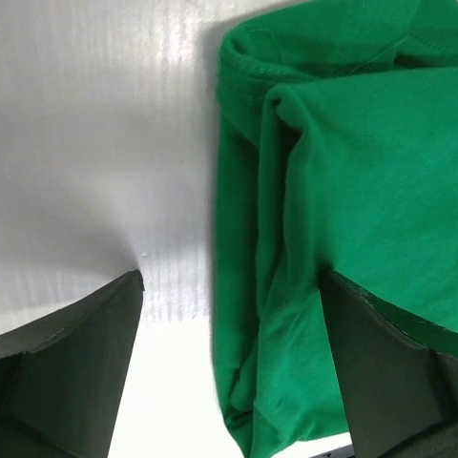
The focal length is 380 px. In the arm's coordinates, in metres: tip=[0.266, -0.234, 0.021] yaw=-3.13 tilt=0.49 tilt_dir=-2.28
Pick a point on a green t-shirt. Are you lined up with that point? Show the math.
Green t-shirt: pixel (379, 137)
Spot straight below the gripper: (213, 260)
Offset right in the picture ≈ 0.053 m
Offset up in the picture ≈ 0.053 m
Picture right, in the arm's axes = (cos(yaw), sin(yaw)) = (cos(-3.13), sin(-3.13)) = (-1.000, -0.012)
Picture up, in the arm's axes = (-sin(yaw), cos(yaw)) = (0.012, -1.000)
Move = offset right × picture right + offset up × picture up = 0.053 × (-1.000, -0.012) + 0.053 × (0.012, -1.000) = (-0.052, -0.054) m
Goal = tip + move = (0.266, -0.234) + (-0.052, -0.054) = (0.214, -0.288) m
Distance to move = √((-0.052)² + (-0.054)²) = 0.075 m
Lined up (within 0.02 m)? 0.075 ≥ 0.02, so no
